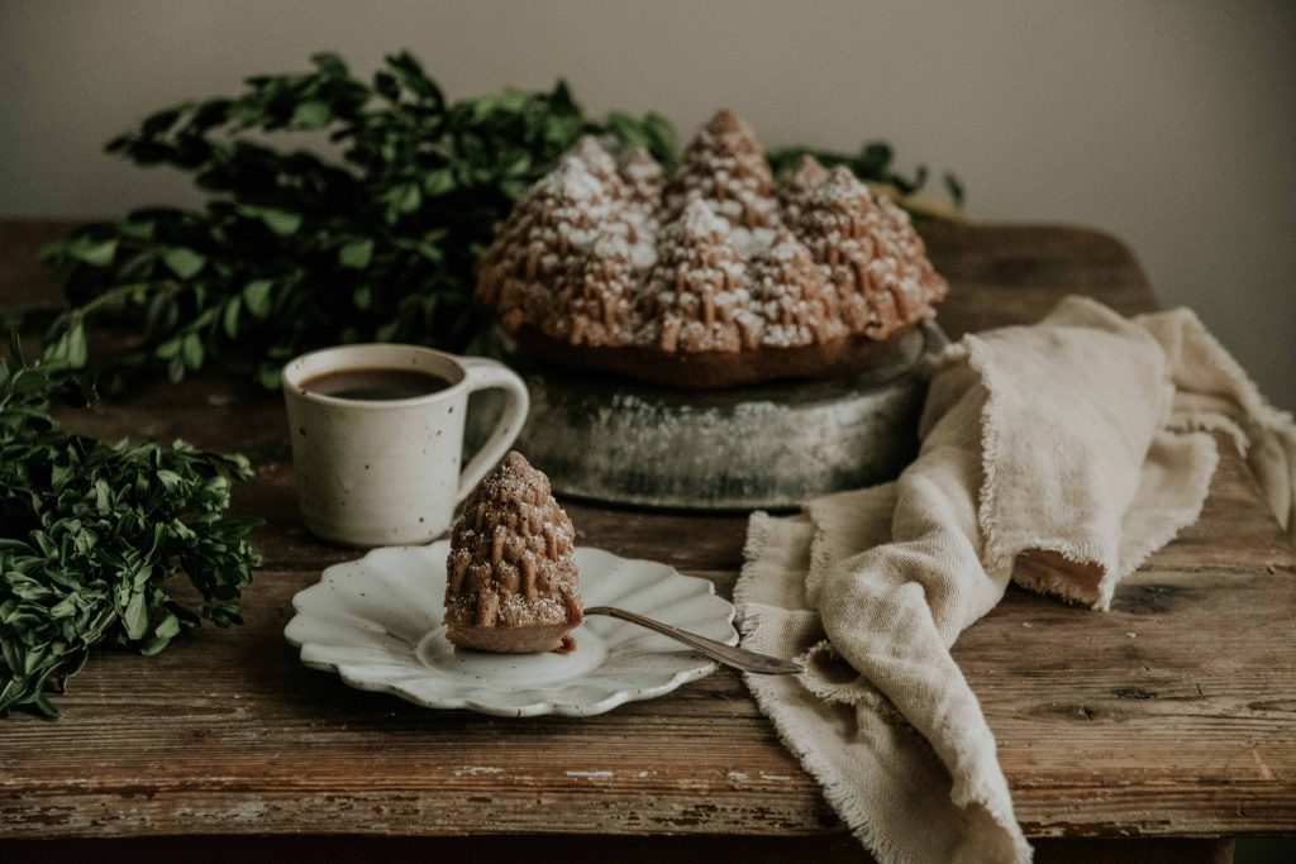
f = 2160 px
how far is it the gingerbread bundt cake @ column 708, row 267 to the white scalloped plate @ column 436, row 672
25.3 cm
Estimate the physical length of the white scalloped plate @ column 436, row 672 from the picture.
18.6 cm
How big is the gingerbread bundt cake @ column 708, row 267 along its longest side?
22.4 cm
